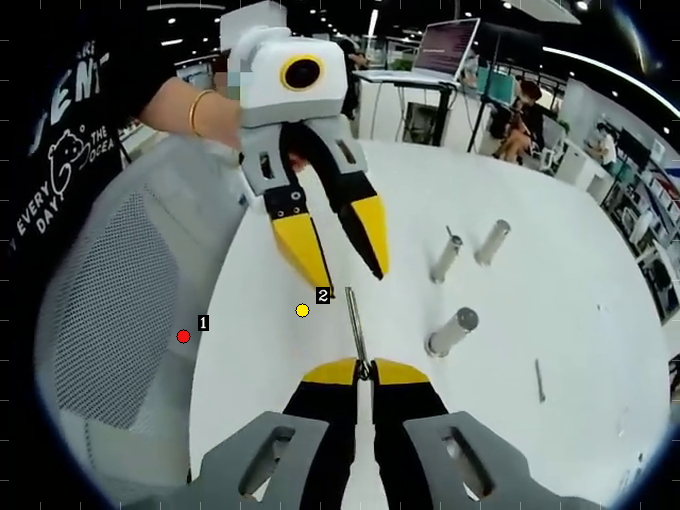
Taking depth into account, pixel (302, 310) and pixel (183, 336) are 0.17 m apart.
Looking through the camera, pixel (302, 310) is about 0.21 m away.
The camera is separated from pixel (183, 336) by 0.21 m.
